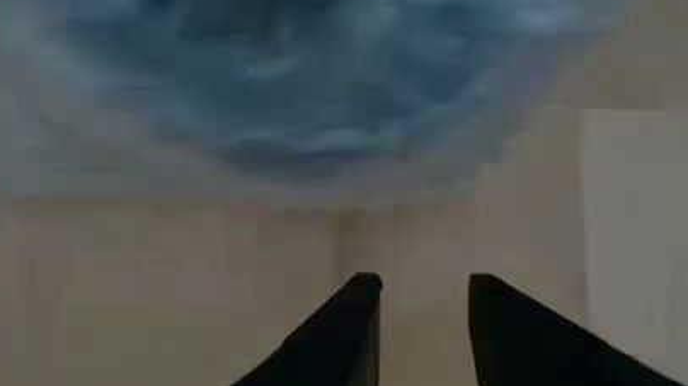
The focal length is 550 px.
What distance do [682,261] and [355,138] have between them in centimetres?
12.3

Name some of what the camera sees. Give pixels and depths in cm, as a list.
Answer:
- wrapped mug [331, 45]: 19.0 cm

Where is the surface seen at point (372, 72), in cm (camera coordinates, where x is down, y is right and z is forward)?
(-4.1, 1.0, 19.0)

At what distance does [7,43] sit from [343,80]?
108 millimetres

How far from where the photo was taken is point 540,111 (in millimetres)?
193

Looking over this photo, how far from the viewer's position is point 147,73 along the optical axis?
0.183m

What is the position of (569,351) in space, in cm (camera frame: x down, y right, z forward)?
(2.1, 3.0, 7.1)

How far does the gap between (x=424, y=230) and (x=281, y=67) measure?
2.87 inches

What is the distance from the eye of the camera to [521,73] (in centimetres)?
19.4

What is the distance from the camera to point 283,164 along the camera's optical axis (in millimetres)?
182

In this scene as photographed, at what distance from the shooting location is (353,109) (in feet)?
0.614

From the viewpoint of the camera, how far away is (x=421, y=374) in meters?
0.175

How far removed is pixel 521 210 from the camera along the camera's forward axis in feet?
0.612

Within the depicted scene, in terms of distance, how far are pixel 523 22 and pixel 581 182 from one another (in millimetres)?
61

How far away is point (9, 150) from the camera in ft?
0.579

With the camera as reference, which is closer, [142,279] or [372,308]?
[372,308]

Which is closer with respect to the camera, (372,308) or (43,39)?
(372,308)
